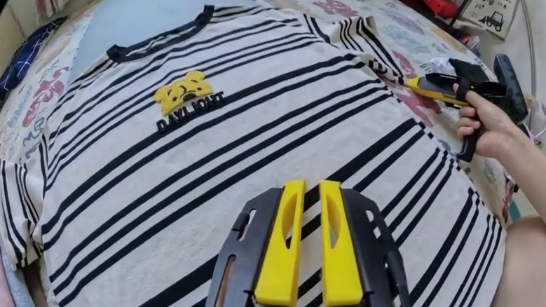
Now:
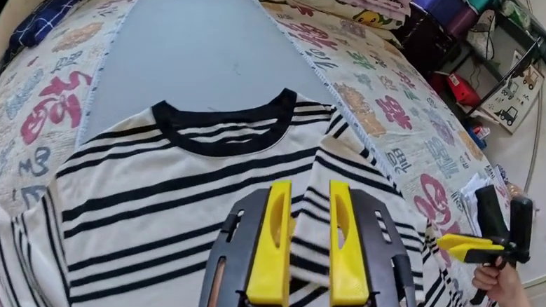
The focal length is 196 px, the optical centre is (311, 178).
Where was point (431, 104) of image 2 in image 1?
[391, 7]
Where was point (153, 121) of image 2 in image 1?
[107, 57]
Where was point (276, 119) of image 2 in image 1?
[197, 24]
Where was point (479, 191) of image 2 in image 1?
[454, 60]
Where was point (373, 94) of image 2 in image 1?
out of view
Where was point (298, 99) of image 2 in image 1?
[216, 8]
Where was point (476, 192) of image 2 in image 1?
[451, 60]
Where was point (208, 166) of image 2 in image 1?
[141, 63]
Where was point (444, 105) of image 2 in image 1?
[411, 10]
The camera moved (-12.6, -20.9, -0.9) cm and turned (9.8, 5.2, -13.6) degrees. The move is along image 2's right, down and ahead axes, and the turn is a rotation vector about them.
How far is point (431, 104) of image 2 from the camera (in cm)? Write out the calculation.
Same point in image 1: (391, 7)
Lens distortion: too large to triangulate
Estimated depth ≈ 84.0 cm
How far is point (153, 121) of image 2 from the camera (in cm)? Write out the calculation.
Same point in image 1: (107, 57)
Lens distortion: too large to triangulate
Estimated depth ≈ 22.6 cm
